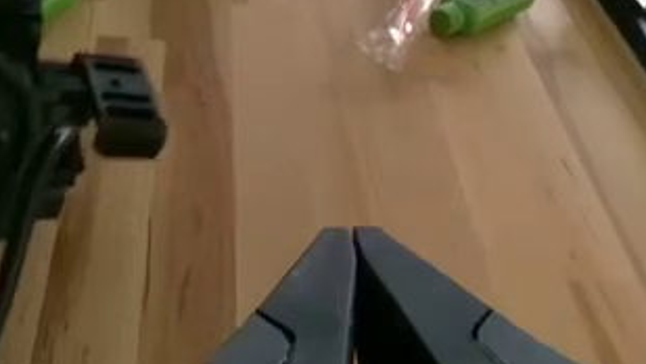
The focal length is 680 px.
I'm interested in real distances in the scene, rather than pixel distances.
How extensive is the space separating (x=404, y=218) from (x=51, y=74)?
19.9 cm

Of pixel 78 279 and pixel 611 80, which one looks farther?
pixel 611 80

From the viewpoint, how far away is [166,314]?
31.4cm

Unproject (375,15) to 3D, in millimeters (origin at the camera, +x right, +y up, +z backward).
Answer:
(39, 126, -509)

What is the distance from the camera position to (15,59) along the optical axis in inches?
8.92

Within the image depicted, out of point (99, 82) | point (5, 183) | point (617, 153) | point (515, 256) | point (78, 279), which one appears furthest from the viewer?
point (617, 153)

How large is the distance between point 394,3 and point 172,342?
32.8 cm

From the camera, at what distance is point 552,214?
0.40m

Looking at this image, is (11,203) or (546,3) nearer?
(11,203)

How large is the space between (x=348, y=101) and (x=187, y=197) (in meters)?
0.13

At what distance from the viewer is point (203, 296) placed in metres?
0.32

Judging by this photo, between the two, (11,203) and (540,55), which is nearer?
(11,203)

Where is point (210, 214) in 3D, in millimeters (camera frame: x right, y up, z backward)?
(-60, -17, -356)

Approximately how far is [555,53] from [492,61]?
0.06m

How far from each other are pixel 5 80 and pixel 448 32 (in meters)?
0.35

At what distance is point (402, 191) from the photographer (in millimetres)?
394

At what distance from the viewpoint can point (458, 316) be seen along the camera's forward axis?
7.5 cm

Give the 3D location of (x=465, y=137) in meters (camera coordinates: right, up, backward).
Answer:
(0.090, 0.029, -0.436)

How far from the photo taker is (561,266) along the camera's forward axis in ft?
1.24

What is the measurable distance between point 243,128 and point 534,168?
182 mm

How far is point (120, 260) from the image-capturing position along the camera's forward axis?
1.073ft

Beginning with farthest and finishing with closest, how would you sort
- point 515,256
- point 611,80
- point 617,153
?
point 611,80 > point 617,153 > point 515,256

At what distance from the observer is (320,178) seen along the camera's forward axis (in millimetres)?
387
